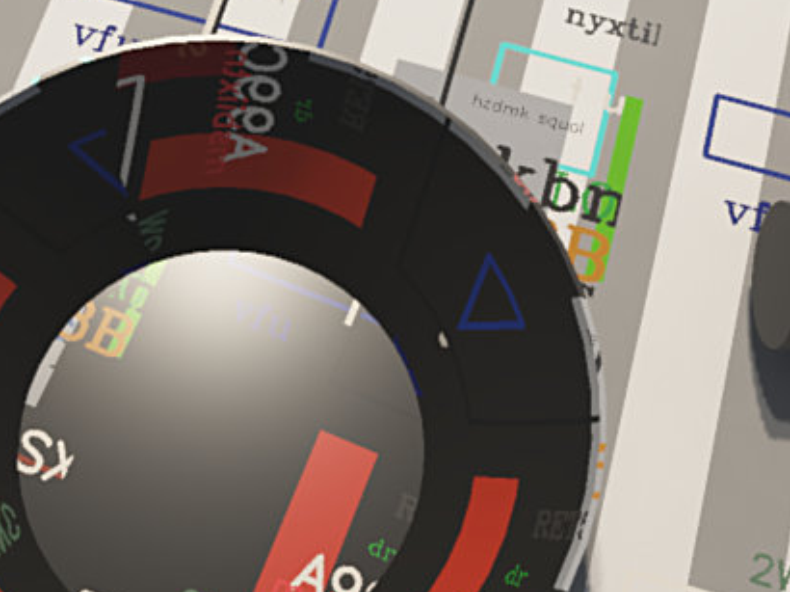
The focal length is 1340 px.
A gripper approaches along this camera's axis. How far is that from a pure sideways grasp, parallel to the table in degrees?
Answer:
Around 72 deg.
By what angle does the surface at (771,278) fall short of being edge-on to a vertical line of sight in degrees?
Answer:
Around 0 deg.
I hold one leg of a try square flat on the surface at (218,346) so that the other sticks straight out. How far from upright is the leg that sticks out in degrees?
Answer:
Around 0 deg.
